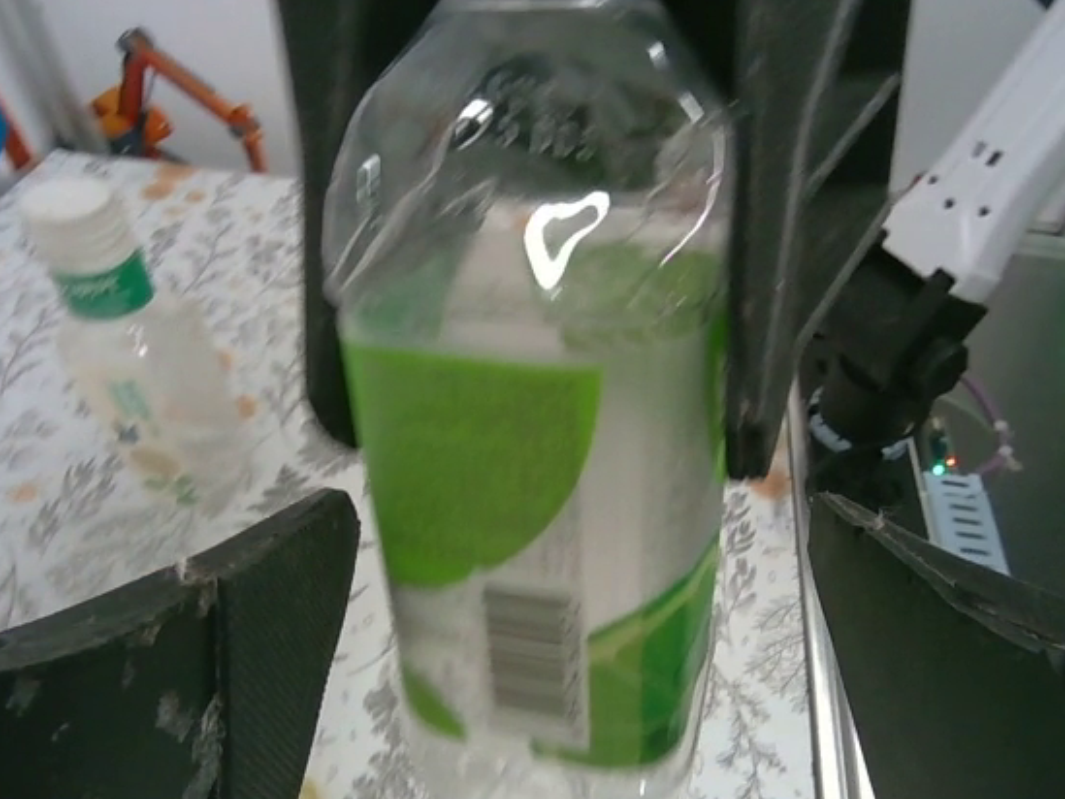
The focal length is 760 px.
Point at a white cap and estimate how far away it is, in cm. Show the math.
Pixel: (82, 235)
Edge pixels: (57, 179), (97, 272)
Size in the image = sqrt((97 - 57)^2 + (272 - 179)^2) = 101 px
Physical size ≈ 4.5 cm
Distance = focal length * physical size / size in the image = 760 * 4.5 / 101 = 33.9 cm
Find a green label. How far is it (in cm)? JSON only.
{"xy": [107, 293], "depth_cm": 35.8}
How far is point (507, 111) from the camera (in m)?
0.084
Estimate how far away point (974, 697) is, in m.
0.085
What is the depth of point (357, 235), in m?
0.094
